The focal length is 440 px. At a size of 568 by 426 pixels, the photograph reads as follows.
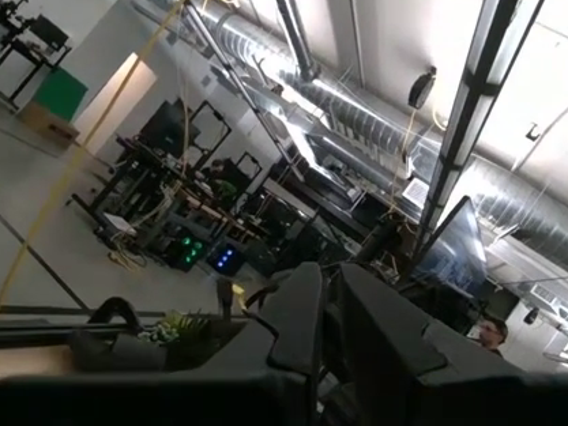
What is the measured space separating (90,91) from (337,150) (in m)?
3.06

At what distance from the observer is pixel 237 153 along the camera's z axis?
5253 mm

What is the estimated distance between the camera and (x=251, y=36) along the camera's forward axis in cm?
466.7

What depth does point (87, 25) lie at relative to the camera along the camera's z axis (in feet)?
17.01

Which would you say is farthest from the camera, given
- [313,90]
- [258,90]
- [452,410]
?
[258,90]

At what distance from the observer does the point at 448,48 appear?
3071 millimetres

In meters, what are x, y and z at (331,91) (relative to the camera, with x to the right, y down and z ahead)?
(0.479, -1.214, 4.391)

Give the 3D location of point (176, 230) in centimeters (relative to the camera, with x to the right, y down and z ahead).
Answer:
(-116.3, 19.1, 481.1)

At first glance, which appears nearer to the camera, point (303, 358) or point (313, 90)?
point (303, 358)

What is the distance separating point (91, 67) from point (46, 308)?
3.70m

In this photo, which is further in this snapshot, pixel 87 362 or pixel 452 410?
pixel 87 362

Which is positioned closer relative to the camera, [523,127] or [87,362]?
[87,362]

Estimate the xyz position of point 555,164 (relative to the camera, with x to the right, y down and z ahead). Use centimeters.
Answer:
(208.0, -37.6, 330.7)

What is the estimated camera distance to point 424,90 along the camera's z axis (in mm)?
3570

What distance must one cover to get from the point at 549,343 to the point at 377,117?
2758 millimetres

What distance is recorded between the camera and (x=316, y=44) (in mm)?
4235

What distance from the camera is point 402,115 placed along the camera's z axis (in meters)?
4.23

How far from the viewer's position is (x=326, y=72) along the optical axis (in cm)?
444.5

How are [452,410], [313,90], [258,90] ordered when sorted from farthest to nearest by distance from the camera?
1. [258,90]
2. [313,90]
3. [452,410]

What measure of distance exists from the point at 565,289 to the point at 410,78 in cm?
243.2

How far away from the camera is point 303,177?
208.36 inches

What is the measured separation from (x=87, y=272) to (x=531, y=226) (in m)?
3.66

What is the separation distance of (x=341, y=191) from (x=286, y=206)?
0.67 m
